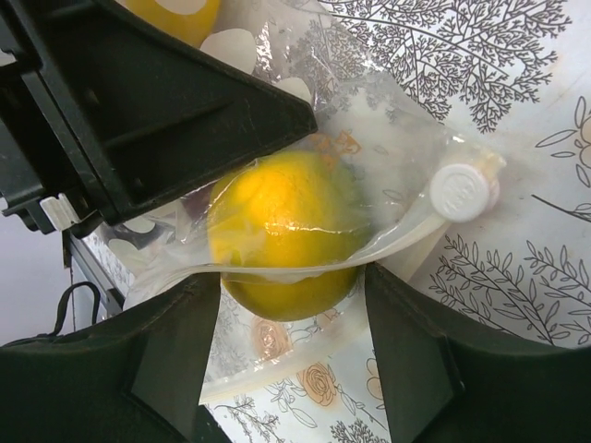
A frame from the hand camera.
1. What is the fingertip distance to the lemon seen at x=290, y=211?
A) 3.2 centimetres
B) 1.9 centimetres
A
